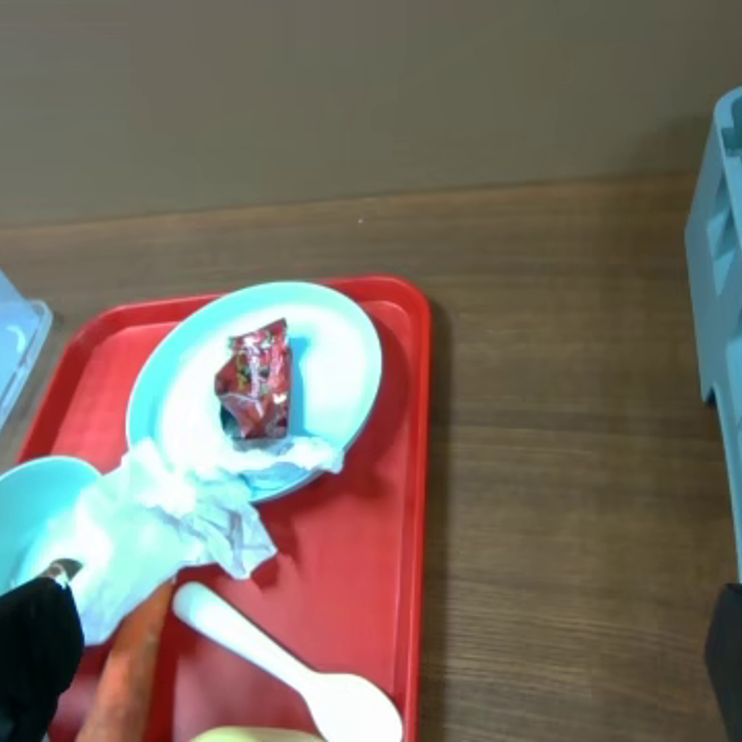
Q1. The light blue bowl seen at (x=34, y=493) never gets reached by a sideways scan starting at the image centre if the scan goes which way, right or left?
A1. Right

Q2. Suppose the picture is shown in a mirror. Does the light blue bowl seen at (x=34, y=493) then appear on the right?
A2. Yes

